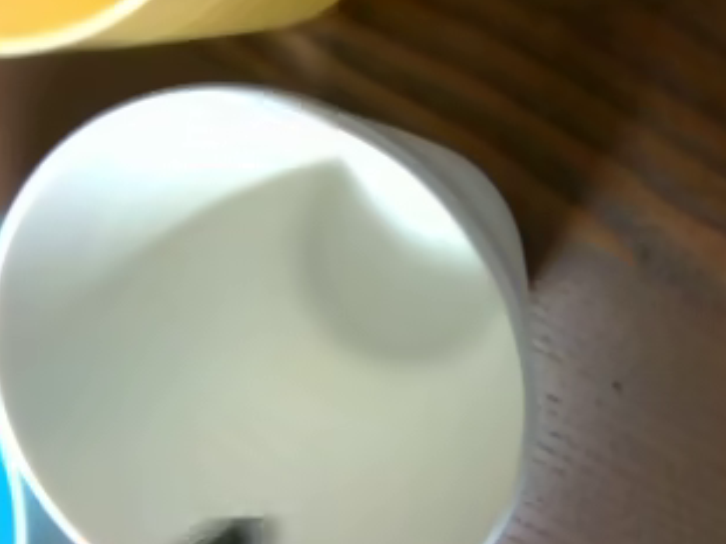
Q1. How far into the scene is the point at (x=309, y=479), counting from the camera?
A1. 13.8 cm from the camera.

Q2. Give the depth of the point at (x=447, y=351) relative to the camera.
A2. Around 16.6 cm.

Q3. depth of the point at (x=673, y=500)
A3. Looks like 17.6 cm.

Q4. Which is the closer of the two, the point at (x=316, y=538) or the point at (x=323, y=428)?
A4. The point at (x=316, y=538) is closer.

